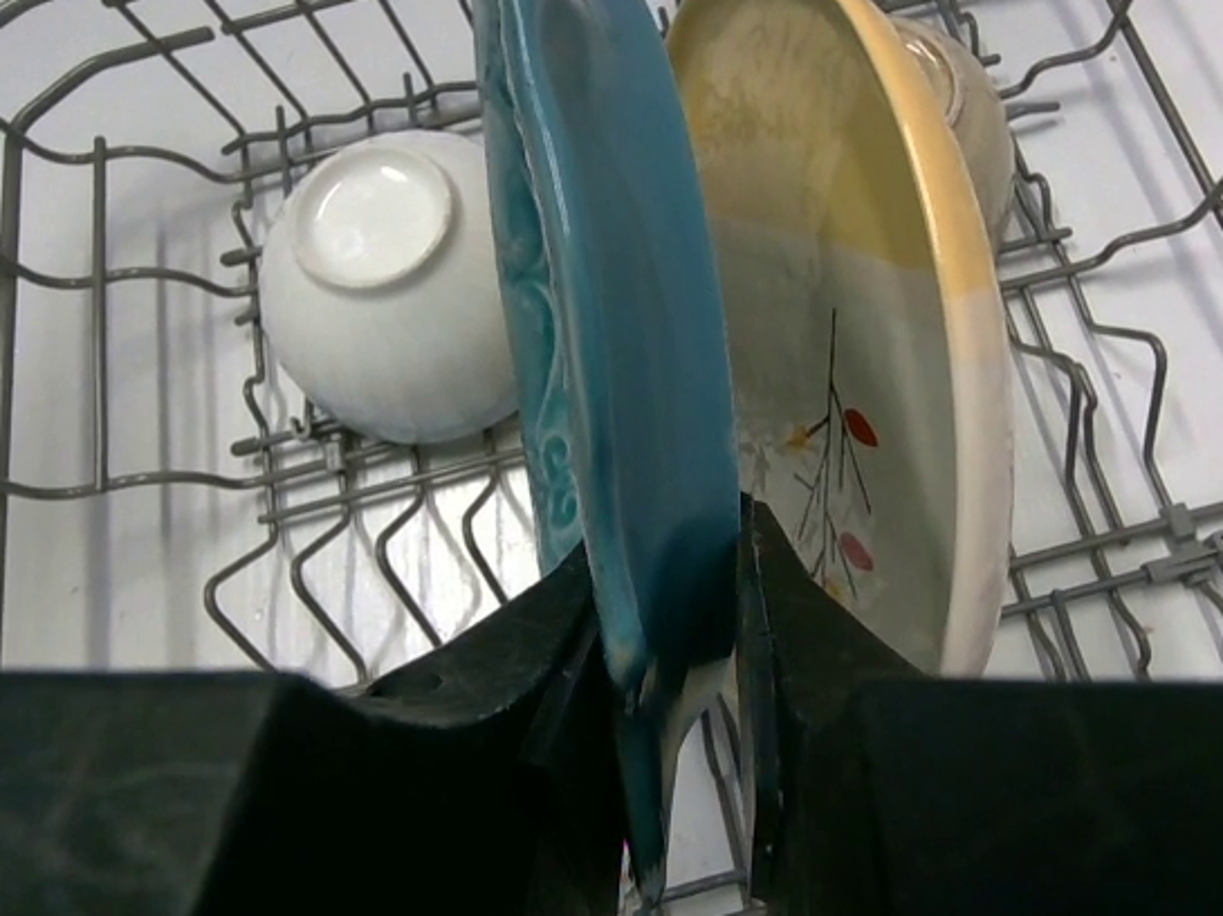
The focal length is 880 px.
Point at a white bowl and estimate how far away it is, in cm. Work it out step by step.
Pixel: (382, 315)
Edge pixels: (361, 145), (400, 441)
Span in pixels = √((400 − 361)² + (441 − 145)²) = 299 px
Physical span ≈ 10.3 cm
Depth = focal length × physical span ÷ span in pixels = 880 × 10.3 ÷ 299 = 30.3 cm
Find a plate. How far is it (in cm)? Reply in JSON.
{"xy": [851, 241], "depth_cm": 17.1}
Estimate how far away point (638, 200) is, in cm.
10.6
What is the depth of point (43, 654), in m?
0.329
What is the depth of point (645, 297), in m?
0.105
